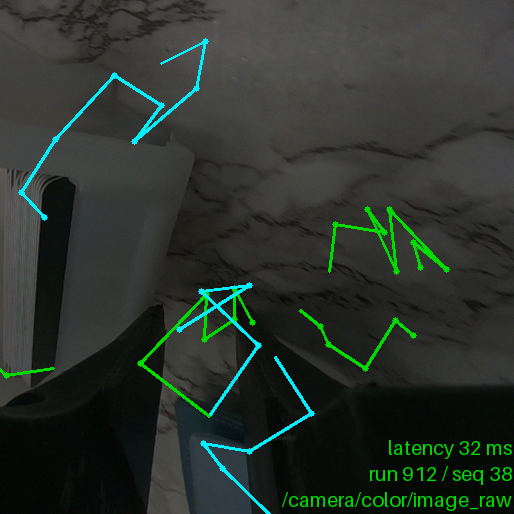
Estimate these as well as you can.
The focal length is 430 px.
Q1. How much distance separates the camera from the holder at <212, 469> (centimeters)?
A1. Around 16.0cm.

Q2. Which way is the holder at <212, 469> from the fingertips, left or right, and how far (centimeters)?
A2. Best guess: 0.5cm right.

